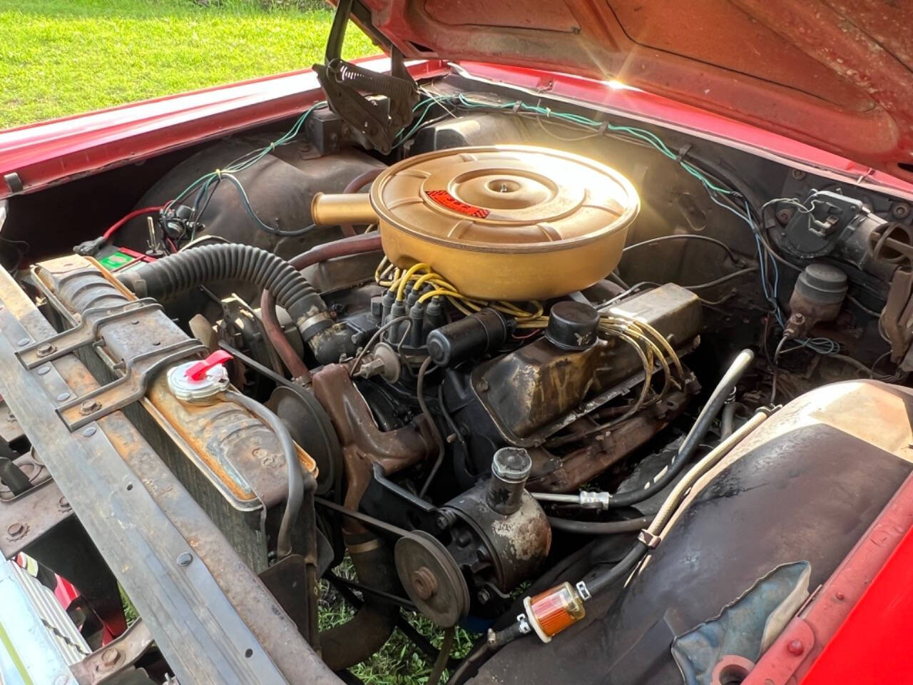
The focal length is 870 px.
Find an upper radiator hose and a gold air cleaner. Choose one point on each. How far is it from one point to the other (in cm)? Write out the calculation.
Upper radiator hose: pixel (250, 272), depth ≈ 132.8 cm
Gold air cleaner: pixel (498, 219), depth ≈ 116.4 cm
Difference in the image plane ≈ 37.8 cm
Depth difference = 132.8 - 116.4 = 16.4 cm
Distance = √(difference in the image plane² + depth difference²) = √(37.8² + 16.4²) = 41.2 cm
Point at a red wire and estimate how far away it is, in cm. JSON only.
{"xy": [127, 219], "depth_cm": 161.6}
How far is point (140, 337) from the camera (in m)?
1.044
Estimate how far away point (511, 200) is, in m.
1.219
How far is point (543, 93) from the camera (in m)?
1.829
